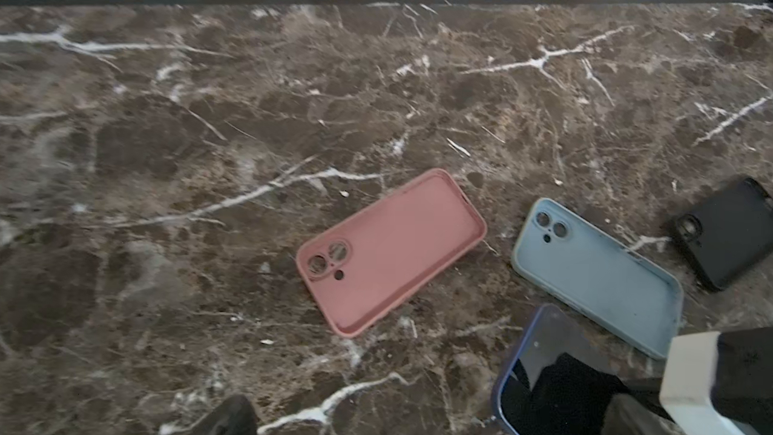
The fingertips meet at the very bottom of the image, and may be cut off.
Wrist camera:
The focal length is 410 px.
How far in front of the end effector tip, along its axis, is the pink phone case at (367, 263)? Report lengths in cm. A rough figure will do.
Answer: Approx. 20 centimeters.
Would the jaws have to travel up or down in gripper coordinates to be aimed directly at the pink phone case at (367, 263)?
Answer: The gripper should go down.
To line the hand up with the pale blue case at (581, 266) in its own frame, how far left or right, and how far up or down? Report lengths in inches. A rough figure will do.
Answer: The gripper should go 5 inches to the right and 5 inches down.
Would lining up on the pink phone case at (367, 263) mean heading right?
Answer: nope
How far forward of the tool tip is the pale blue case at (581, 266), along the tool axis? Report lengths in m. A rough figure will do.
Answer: 0.23 meters more.
